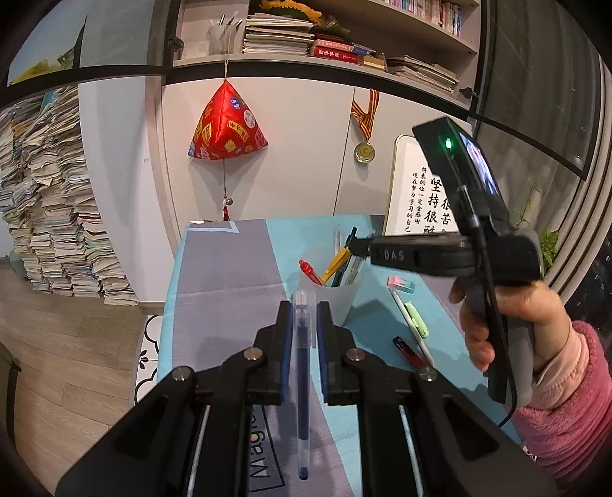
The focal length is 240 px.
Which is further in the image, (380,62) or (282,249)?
(380,62)

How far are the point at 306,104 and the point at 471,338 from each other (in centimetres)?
61.4

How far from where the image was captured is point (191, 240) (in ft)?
1.35

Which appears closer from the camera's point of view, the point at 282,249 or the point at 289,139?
the point at 282,249

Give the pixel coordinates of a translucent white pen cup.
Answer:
[332,294]

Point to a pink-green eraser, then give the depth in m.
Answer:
(400, 285), 0.368 m

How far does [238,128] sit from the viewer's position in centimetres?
43.2

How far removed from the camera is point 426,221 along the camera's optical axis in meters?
0.43

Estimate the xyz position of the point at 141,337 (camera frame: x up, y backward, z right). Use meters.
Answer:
(-0.350, -0.720, -0.663)

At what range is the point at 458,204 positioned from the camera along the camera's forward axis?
11.0cm

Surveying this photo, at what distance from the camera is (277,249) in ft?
1.38

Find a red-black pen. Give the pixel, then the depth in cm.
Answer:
(409, 350), 27.3 cm

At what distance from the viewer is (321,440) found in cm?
18.3

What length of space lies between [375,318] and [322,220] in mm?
263

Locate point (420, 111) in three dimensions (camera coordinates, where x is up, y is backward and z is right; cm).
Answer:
(44.1, -59.1, 36.2)

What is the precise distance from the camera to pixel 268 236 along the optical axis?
44.7 centimetres

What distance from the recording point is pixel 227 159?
0.58 m

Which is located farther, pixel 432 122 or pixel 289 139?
pixel 289 139

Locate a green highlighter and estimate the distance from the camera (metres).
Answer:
(417, 319), 0.312 metres

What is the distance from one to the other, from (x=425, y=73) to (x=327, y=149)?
533 mm

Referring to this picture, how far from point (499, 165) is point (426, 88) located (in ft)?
1.36
